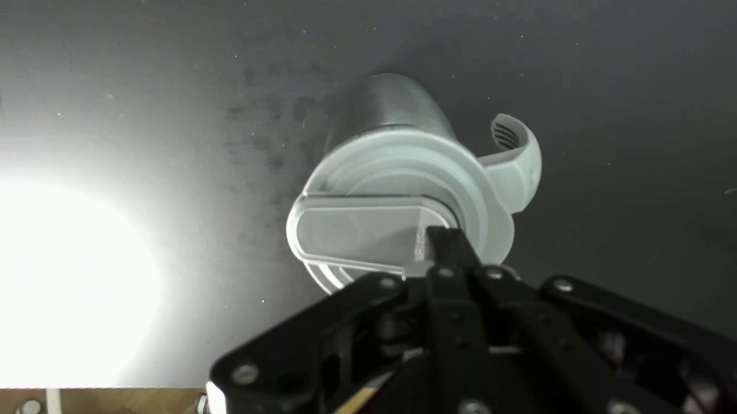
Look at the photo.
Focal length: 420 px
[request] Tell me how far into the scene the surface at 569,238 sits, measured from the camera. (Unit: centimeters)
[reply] 44.7cm
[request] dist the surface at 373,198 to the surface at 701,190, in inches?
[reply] 16.5in
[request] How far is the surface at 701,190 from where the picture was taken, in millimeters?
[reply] 425mm
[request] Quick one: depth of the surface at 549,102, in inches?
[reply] 15.5in
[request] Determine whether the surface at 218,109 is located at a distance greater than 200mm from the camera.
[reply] yes
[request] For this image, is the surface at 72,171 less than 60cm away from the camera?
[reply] yes
